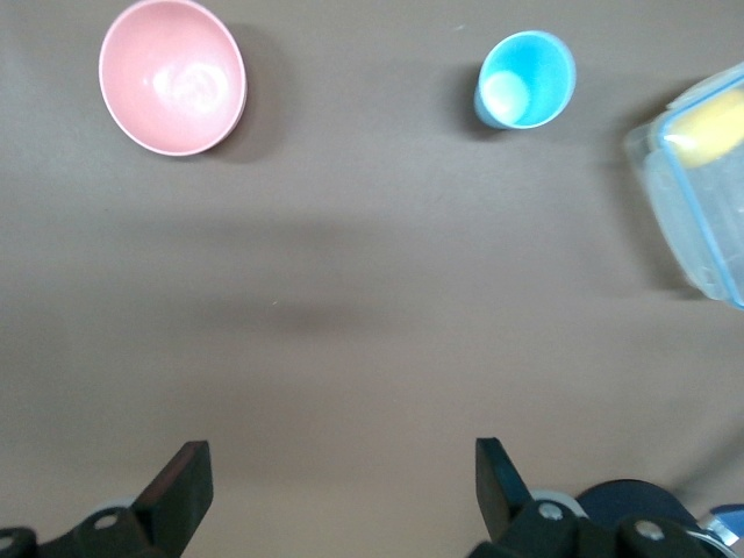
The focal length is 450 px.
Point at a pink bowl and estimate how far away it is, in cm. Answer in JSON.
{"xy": [171, 70], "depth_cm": 43.8}
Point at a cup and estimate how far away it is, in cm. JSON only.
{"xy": [528, 72], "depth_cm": 42.1}
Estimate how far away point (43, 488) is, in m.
0.554
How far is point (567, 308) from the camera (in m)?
0.486
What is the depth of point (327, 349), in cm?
50.4
